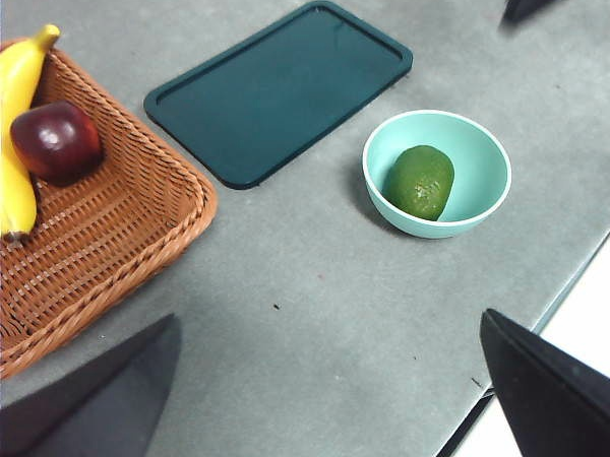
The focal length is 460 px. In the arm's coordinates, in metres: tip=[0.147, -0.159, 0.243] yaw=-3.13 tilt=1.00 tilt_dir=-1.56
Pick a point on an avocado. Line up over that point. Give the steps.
Avocado: at (419, 182)
Where the gripper would land: below the image
Offset right in the image ≈ 0.068 m
Offset up in the image ≈ 0.196 m
Image right, in the arm's axes = (cos(yaw), sin(yaw)) = (cos(-3.13), sin(-3.13)) = (-1.000, -0.012)
Image up, in the arm's axes = (-sin(yaw), cos(yaw)) = (0.012, -1.000)
Move = offset right * image right + offset up * image up = 0.068 * (-1.000, -0.012) + 0.196 * (0.012, -1.000) = (-0.066, -0.197) m
Target = tip + move = (0.147, -0.159) + (-0.066, -0.197) = (0.081, -0.356) m
Distance to move = sqrt((-0.066)^2 + (-0.197)^2) = 0.208 m
Already lined up (within 0.02 m)? 0.208 >= 0.02, so no
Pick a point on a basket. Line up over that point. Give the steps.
Basket: at (97, 234)
Where the gripper would land: below the image
Offset right in the image ≈ -0.198 m
Offset up in the image ≈ 0.168 m
Image right, in the arm's axes = (cos(yaw), sin(yaw)) = (cos(-3.13), sin(-3.13)) = (-1.000, -0.012)
Image up, in the arm's axes = (-sin(yaw), cos(yaw)) = (0.012, -1.000)
Move = offset right * image right + offset up * image up = -0.198 * (-1.000, -0.012) + 0.168 * (0.012, -1.000) = (0.200, -0.166) m
Target = tip + move = (0.147, -0.159) + (0.200, -0.166) = (0.347, -0.325) m
Distance to move = sqrt(0.200^2 + (-0.166)^2) = 0.260 m
Already lined up (within 0.02 m)? 0.260 >= 0.02, so no
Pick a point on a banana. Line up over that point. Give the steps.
Banana: at (17, 79)
Where the gripper would land: below the image
Offset right in the image ≈ -0.277 m
Offset up in the image ≈ 0.287 m
Image right, in the arm's axes = (cos(yaw), sin(yaw)) = (cos(-3.13), sin(-3.13)) = (-1.000, -0.012)
Image up, in the arm's axes = (-sin(yaw), cos(yaw)) = (0.012, -1.000)
Move = offset right * image right + offset up * image up = -0.277 * (-1.000, -0.012) + 0.287 * (0.012, -1.000) = (0.280, -0.284) m
Target = tip + move = (0.147, -0.159) + (0.280, -0.284) = (0.427, -0.443) m
Distance to move = sqrt(0.280^2 + (-0.284)^2) = 0.399 m
Already lined up (within 0.02 m)? 0.399 >= 0.02, so no
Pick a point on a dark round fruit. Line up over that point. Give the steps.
Dark round fruit: at (55, 141)
Where the gripper would land: below the image
Offset right in the image ≈ -0.222 m
Offset up in the image ≈ 0.218 m
Image right, in the arm's axes = (cos(yaw), sin(yaw)) = (cos(-3.13), sin(-3.13)) = (-1.000, -0.012)
Image up, in the arm's axes = (-sin(yaw), cos(yaw)) = (0.012, -1.000)
Move = offset right * image right + offset up * image up = -0.222 * (-1.000, -0.012) + 0.218 * (0.012, -1.000) = (0.225, -0.215) m
Target = tip + move = (0.147, -0.159) + (0.225, -0.215) = (0.372, -0.374) m
Distance to move = sqrt(0.225^2 + (-0.215)^2) = 0.311 m
Already lined up (within 0.02 m)? 0.311 >= 0.02, so no
